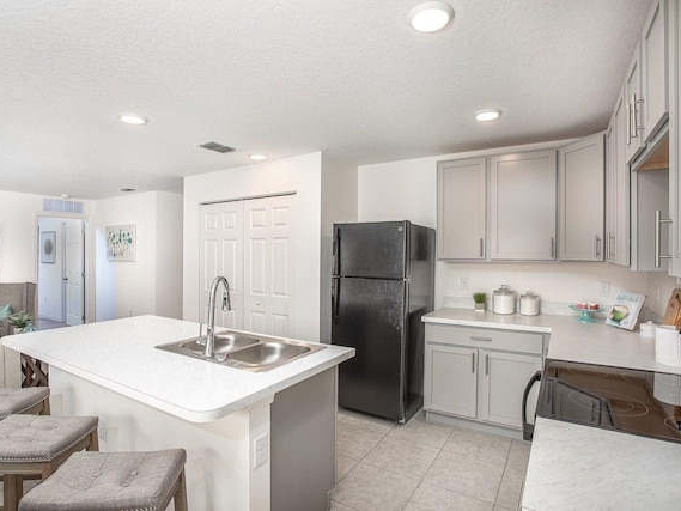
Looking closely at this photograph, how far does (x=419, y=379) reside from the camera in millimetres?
3226

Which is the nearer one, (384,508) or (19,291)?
(384,508)

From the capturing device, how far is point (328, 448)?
1.99m

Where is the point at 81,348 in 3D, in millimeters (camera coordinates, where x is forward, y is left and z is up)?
(1971, 1336, -483)

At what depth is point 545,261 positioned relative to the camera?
285 centimetres

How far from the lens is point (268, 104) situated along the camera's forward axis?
7.74 ft

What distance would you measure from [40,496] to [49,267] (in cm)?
824

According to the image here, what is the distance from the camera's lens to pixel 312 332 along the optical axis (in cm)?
348

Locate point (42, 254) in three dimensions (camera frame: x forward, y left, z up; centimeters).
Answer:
(784, 611, 3)

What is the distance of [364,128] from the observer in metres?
2.77

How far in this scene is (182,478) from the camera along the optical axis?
1375 mm

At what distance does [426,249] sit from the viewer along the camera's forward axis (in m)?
3.39

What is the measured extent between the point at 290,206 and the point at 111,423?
2257 mm

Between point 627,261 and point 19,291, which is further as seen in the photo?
point 19,291

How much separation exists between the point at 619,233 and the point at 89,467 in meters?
2.65

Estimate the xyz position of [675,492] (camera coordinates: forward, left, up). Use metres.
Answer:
(0.78, -0.71, -0.50)

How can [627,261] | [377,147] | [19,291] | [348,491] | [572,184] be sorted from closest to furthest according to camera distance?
[627,261] → [348,491] → [572,184] → [377,147] → [19,291]

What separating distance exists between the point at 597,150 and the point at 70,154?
14.5 ft

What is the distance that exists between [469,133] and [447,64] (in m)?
1.13

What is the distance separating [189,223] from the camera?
14.8ft

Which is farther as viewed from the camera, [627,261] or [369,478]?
[369,478]

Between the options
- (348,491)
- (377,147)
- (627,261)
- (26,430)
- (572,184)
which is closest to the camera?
(26,430)

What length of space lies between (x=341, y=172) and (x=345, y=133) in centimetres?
84
